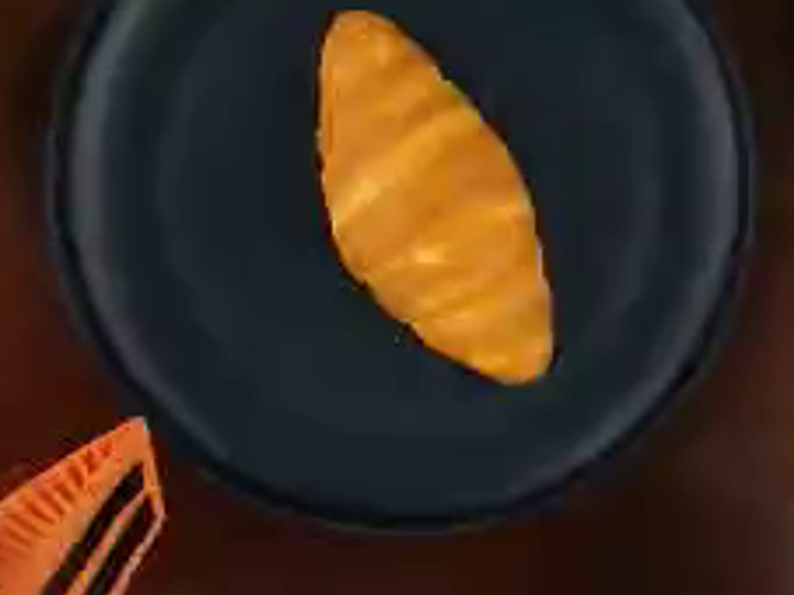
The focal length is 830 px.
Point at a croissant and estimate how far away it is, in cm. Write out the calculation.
Location: (435, 201)
Opposite edges: (332, 22), (512, 382)
Apparent size = √((512 - 332)² + (382 - 22)²) = 402 px
Actual size ≈ 14.2 cm
Distance from the camera = focal length · actual size / apparent size = 830 · 14.2 / 402 = 29.3 cm
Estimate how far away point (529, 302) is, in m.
0.291
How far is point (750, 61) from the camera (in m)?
0.335
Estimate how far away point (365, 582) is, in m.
0.325
